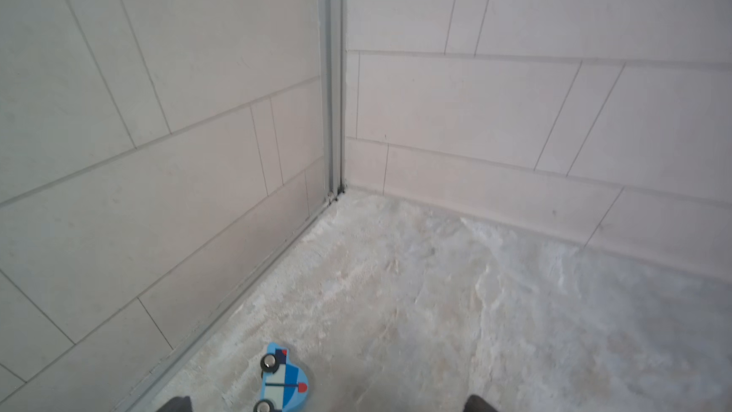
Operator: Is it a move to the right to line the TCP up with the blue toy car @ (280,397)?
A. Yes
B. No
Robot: B
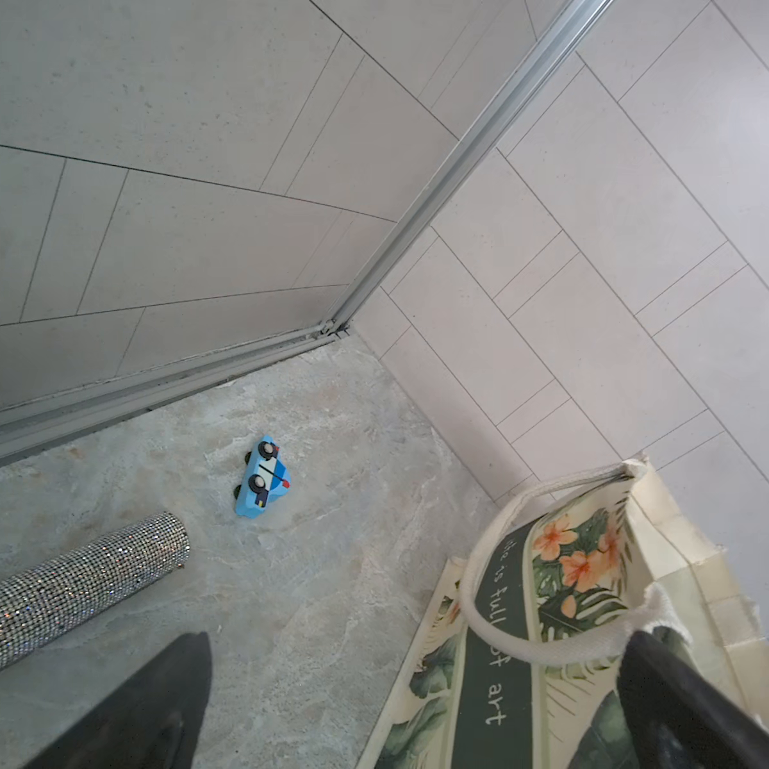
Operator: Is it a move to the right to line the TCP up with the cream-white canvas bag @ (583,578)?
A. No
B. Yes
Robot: B
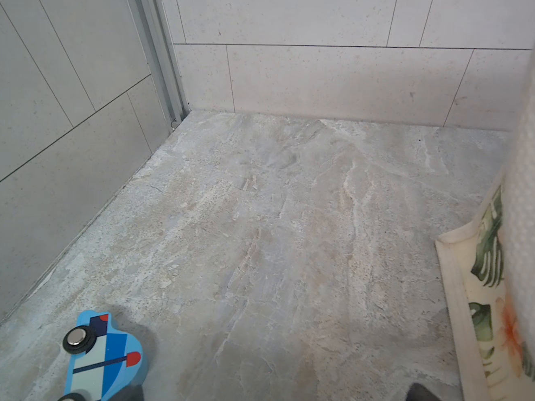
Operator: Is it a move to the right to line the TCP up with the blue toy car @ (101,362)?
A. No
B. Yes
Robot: A
